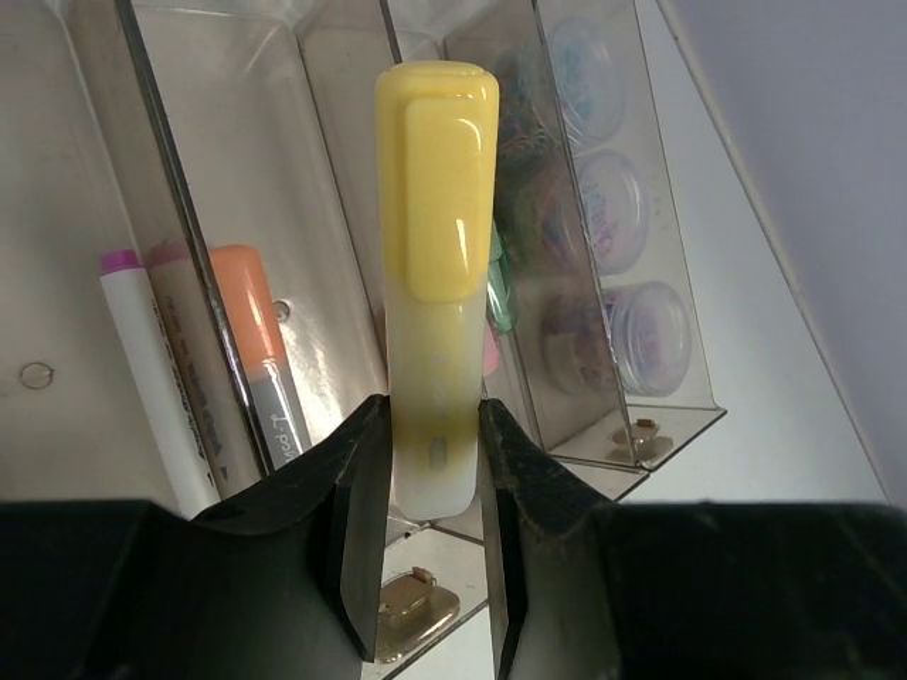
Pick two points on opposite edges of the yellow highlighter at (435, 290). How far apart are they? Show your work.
Real size ≈ 2.2 cm
Endpoints: (386, 290), (485, 290)
Size in pixels = 485 - 386 = 99 px
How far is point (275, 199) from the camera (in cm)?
21.0
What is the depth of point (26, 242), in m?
0.161
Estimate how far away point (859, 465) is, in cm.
62.4
